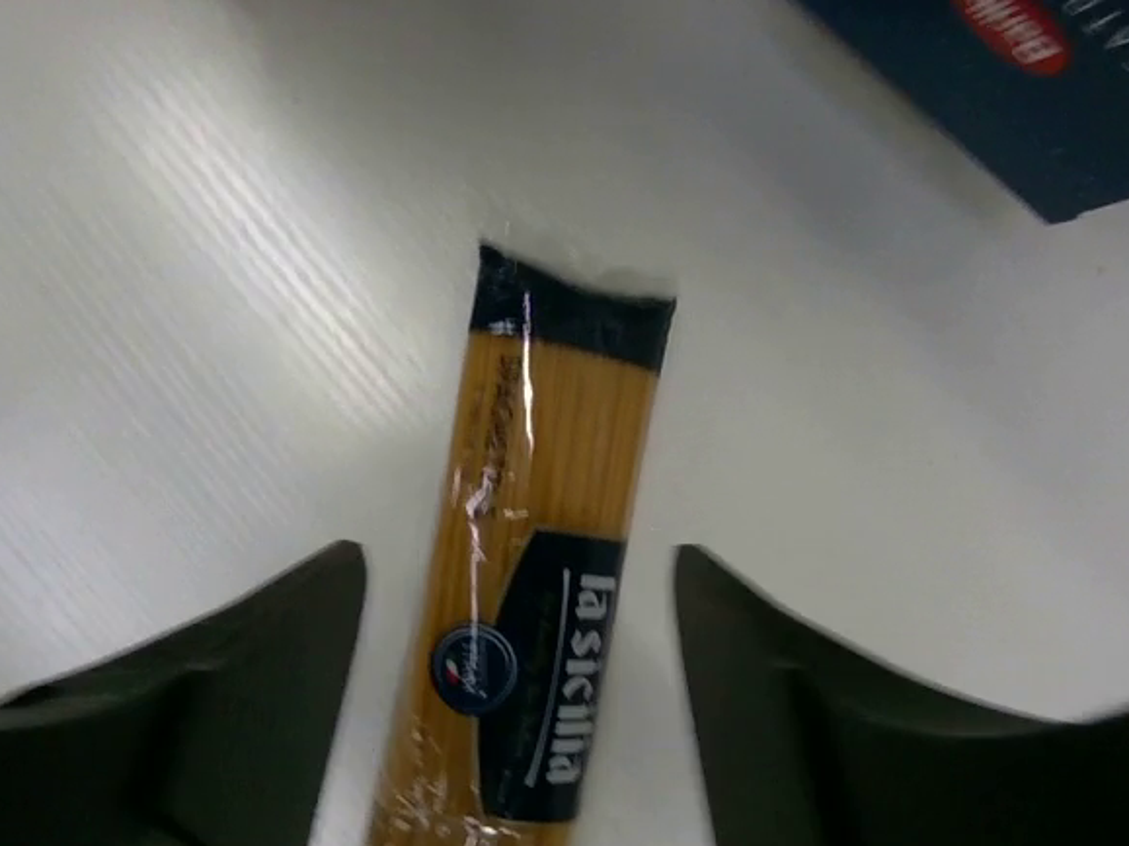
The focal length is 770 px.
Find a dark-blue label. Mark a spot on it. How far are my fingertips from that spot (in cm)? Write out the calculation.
Where the fingertips would meet: at (515, 560), depth ≈ 14.9 cm
Dark-blue label: at (556, 613), depth ≈ 26.9 cm
Forward = object depth − fingertip depth = 26.9 − 14.9 = 12.0 cm
Right of the fingertips ≈ 1.0 cm
Down from the fingertips ≈ 3.4 cm
Distance = √(forward² + right² + down²) = √(12.0² + 1.0² + 3.4²) = 12.5 cm
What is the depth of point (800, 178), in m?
0.319
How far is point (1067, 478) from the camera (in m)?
0.345
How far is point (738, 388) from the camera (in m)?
0.315
